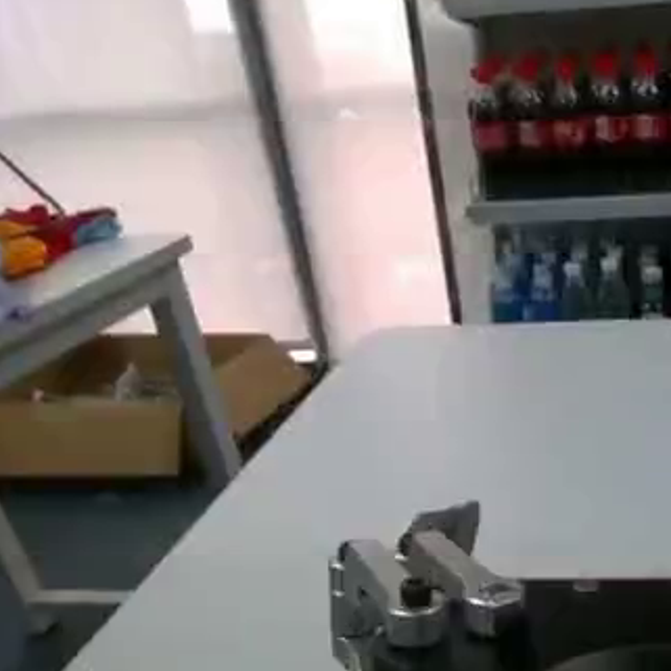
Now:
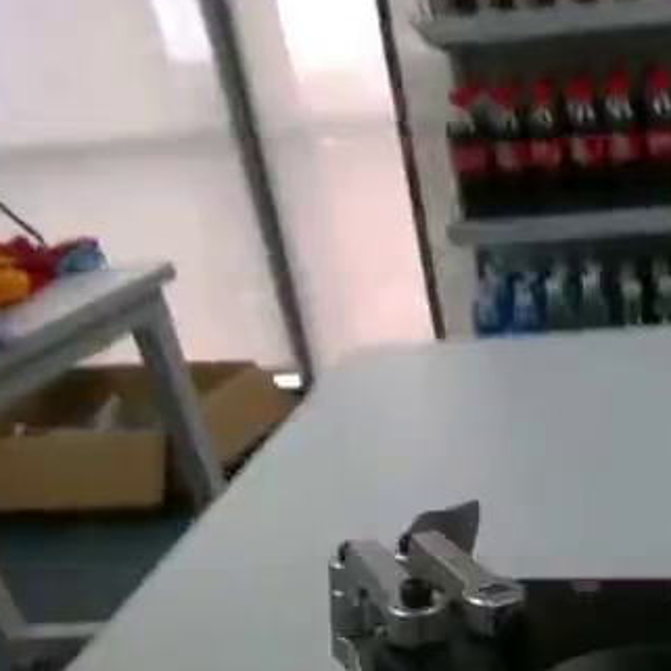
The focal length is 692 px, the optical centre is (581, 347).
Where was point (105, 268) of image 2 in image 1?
[122, 239]
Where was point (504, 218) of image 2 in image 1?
[524, 197]
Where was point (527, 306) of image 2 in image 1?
[545, 288]
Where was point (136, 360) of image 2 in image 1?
[152, 331]
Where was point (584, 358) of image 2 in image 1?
[604, 347]
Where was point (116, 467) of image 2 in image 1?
[132, 437]
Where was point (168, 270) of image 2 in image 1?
[185, 243]
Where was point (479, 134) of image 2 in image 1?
[501, 111]
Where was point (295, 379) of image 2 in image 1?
[311, 354]
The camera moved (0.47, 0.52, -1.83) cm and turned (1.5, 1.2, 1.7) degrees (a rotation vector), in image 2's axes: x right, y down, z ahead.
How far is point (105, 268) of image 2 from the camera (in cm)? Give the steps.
In image 1: (122, 239)
Lens distortion: small
Without the rotation = (122, 239) rotated by (-1.5, -1.2, -1.7) degrees = (100, 270)
Parallax in x = 100 - 105 = -5 px, too small to triangulate
Depth by eye ≈ 101.3 cm
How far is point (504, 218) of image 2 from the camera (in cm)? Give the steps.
In image 1: (524, 197)
Lens distortion: small
Without the rotation = (524, 197) rotated by (-1.5, -1.2, -1.7) degrees = (506, 218)
Parallax in x = 506 - 504 = 2 px, too small to triangulate
Depth by eye ≈ 130.9 cm
